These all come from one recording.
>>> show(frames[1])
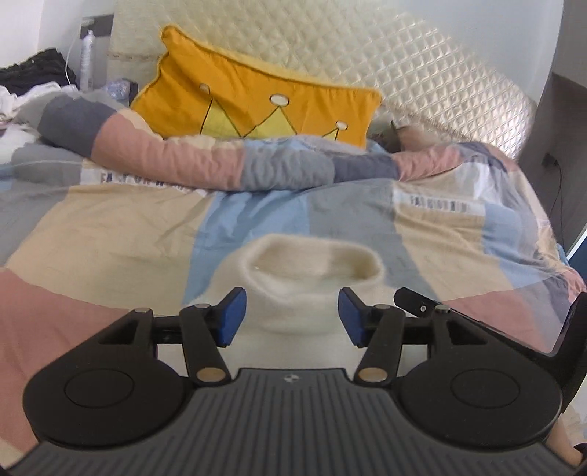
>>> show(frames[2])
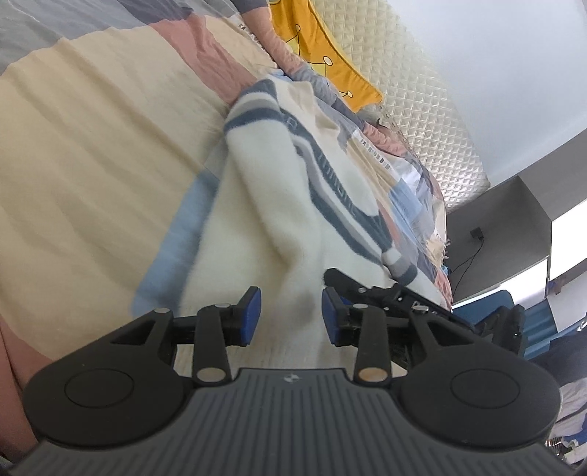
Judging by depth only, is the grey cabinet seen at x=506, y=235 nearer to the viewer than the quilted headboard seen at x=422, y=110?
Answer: no
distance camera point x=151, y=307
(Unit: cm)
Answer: 17.3 centimetres
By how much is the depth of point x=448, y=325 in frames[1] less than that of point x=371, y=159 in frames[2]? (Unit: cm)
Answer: 78.4 centimetres
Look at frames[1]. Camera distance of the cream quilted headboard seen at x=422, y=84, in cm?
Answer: 76.0 centimetres
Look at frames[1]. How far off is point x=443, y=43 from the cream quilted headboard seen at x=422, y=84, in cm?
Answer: 19.9 centimetres
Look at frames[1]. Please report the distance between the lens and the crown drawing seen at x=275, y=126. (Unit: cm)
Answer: 56.1 centimetres
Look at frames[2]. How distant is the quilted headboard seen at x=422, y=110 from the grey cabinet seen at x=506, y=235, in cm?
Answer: 113.3 centimetres
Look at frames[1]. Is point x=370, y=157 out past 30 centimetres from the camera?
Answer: yes
